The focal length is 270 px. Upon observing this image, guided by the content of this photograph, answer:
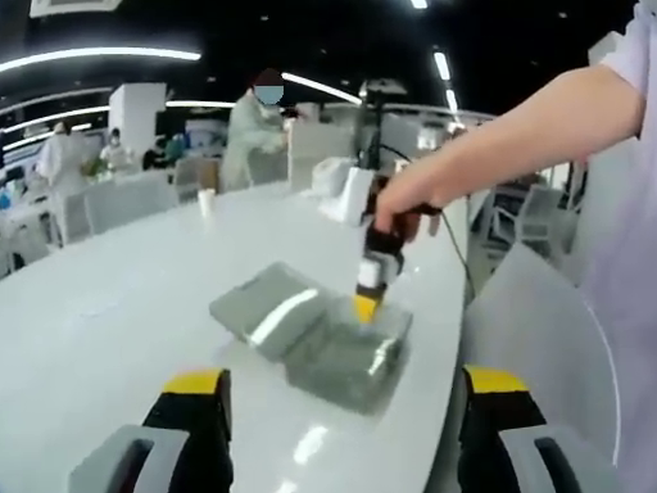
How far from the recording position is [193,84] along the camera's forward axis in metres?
4.274

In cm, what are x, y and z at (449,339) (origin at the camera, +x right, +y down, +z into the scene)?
(19.2, 14.7, 38.5)

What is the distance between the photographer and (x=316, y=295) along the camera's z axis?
0.429 m

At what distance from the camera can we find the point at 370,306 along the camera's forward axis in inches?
12.57

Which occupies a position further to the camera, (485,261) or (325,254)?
(485,261)

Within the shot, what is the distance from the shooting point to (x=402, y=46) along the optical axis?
320.1 cm

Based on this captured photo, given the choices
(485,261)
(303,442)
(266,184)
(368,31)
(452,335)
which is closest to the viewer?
(303,442)

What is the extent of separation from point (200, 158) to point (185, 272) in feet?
8.913

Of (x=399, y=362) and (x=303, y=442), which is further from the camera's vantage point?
(x=399, y=362)

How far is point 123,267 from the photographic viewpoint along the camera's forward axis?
569mm

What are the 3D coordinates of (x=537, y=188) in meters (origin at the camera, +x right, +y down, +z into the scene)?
(1.702, -0.498, 1.726)

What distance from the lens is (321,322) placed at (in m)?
0.365

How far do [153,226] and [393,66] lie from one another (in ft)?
15.143

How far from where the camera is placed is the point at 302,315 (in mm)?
387

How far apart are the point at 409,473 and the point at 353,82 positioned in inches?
217.62

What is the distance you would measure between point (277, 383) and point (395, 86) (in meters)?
5.489

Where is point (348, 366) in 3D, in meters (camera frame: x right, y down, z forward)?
(0.026, 0.161, 0.341)

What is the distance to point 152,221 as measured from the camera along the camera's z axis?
950 millimetres

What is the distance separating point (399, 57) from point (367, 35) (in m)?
0.801

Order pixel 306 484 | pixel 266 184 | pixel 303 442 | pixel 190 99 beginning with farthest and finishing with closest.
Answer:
pixel 190 99 > pixel 266 184 > pixel 303 442 > pixel 306 484

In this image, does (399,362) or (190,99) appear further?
(190,99)

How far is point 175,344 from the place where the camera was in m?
0.354

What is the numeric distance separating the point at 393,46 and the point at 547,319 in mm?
4371
